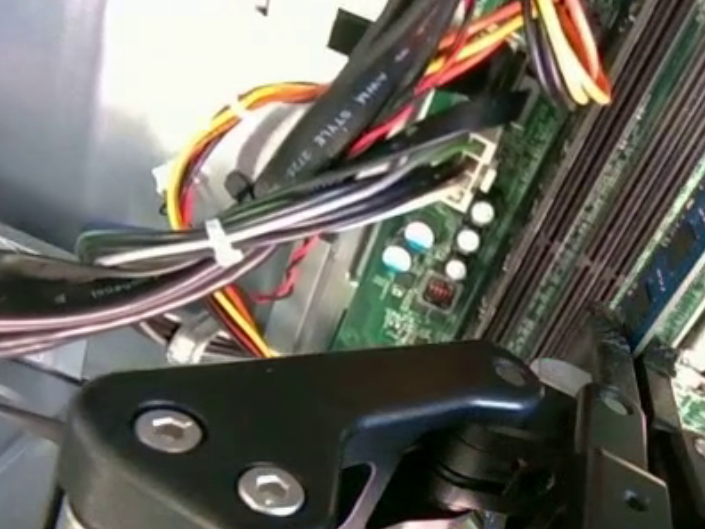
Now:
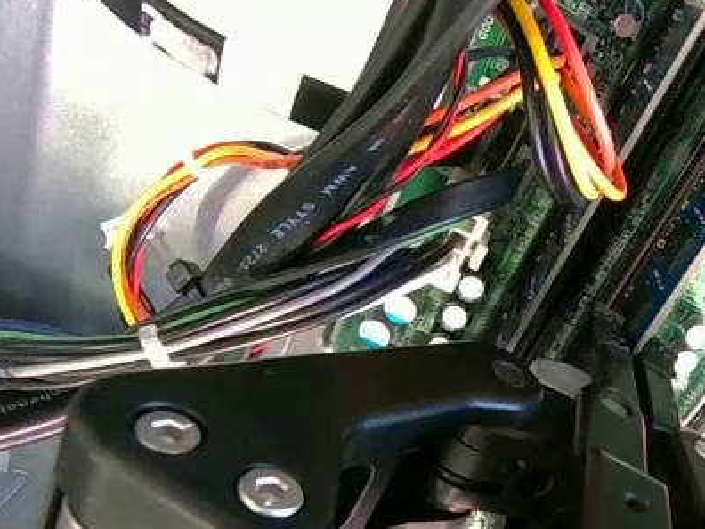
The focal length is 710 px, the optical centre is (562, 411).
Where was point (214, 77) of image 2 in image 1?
[264, 10]
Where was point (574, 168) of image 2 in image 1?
[564, 70]
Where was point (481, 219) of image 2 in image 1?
[490, 144]
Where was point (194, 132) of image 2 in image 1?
[235, 85]
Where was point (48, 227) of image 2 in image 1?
[105, 176]
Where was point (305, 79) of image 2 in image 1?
[340, 12]
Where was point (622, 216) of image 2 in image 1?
[614, 145]
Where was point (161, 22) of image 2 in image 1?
out of view
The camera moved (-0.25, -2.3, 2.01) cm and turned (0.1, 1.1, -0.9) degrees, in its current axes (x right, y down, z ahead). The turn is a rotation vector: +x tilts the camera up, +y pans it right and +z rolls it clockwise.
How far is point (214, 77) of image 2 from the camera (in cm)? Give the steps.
Match in image 1: (264, 10)
Lens distortion: small
Corrected for the turn = (264, 10) rotated by (-0.1, -1.1, 0.9) degrees = (255, 4)
Disparity in y = 4 − 77 = -73 px
Pixels from centre = 4 − 411 = -407 px
Depth = (focal length × move down − pixels from centre × move ahead) / disparity = (710 × (-2.3) − (-407) × 2.01) / (-73) = (-1633 − (-818.07)) / (-73) = -814.93 / (-73) = 11.2 cm
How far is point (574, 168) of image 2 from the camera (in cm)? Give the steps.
Match in image 1: (564, 70)
Lens distortion: small
Corrected for the turn = (564, 70) rotated by (-0.1, -1.1, 0.9) degrees = (556, 71)
Disparity in y = 71 − 168 = -97 px
Pixels from centre = 71 − 411 = -340 px
Depth = (focal length × move down − pixels from centre × move ahead) / disparity = (710 × (-2.3) − (-340) × 2.01) / (-97) = (-1633 − (-683.4)) / (-97) = -949.6 / (-97) = 9.8 cm
